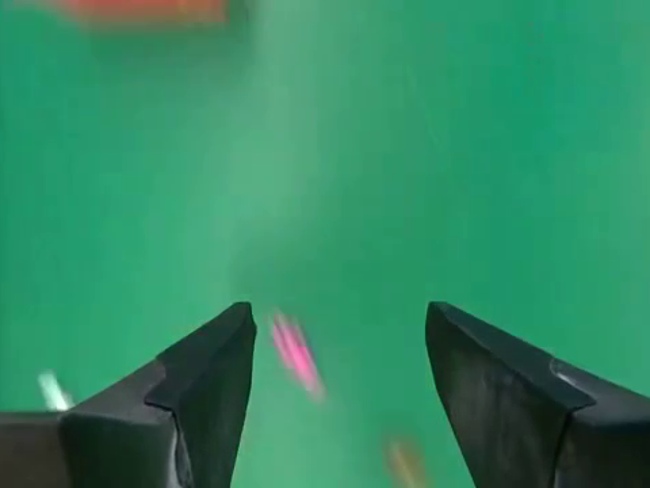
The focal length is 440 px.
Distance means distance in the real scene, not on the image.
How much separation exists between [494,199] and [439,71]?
8.2cm

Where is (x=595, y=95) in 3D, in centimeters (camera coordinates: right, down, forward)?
(15.5, -8.5, 26.1)

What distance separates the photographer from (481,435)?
82 mm

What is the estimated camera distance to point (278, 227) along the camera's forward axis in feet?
0.852

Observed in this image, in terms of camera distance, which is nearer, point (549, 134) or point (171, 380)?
point (171, 380)

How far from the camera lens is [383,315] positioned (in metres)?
0.258

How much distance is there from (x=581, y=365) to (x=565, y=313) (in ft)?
0.100

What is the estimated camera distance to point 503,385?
7.5 centimetres

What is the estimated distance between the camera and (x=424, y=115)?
26.1cm

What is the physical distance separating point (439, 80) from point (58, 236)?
24.8cm

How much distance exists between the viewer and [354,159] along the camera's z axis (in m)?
0.261

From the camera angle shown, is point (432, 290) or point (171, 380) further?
point (432, 290)

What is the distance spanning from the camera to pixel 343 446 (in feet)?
0.837

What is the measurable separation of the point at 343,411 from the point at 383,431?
0.085 feet

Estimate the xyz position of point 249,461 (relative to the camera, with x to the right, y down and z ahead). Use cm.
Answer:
(-4.5, 12.8, 25.5)

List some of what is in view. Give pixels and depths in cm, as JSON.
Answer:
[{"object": "blurred pink trinket", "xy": [295, 355], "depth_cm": 25.7}]

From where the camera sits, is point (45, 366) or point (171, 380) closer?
point (171, 380)

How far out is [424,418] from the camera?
256mm
